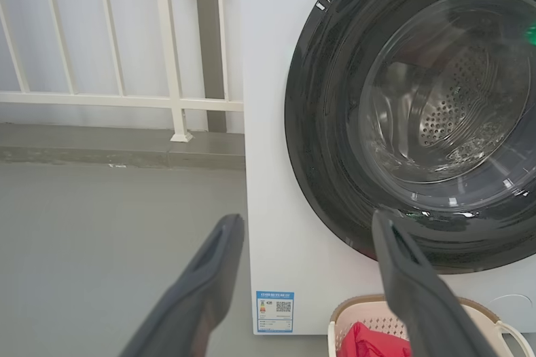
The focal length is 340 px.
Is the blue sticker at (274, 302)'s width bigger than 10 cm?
no

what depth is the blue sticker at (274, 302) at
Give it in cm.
It's 55.7 cm away.

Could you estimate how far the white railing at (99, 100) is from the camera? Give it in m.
About 1.066 m from the camera.

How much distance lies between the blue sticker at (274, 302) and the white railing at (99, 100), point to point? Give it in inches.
Roughly 36.1 in.

